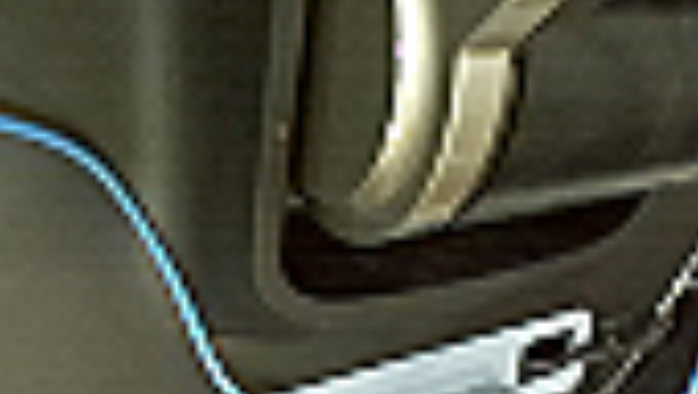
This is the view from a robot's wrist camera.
nearest to cam (point (546, 12)|point (217, 389)) = point (546, 12)
greater camera distance (point (201, 119), point (619, 61)) = point (201, 119)
point (176, 53) vs point (439, 110) closest = point (439, 110)
point (619, 102) depth value (millimeters) = 214
est. distance point (217, 389) to point (176, 53) (millimeters) = 137
